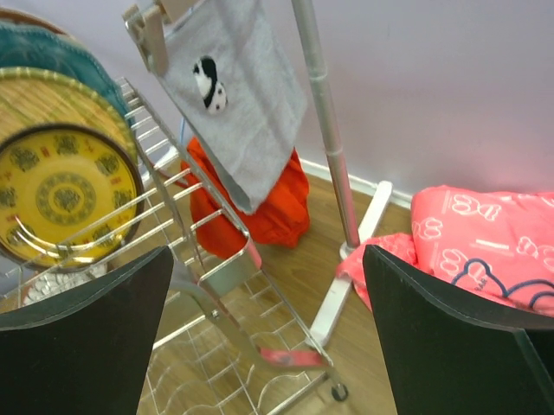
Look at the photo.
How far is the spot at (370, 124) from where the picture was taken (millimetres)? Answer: 652 millimetres
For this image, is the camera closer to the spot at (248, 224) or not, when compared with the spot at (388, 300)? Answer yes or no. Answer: no
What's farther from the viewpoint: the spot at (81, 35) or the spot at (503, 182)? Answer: the spot at (81, 35)
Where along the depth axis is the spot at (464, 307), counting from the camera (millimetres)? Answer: 78 millimetres
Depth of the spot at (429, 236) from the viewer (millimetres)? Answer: 536 millimetres
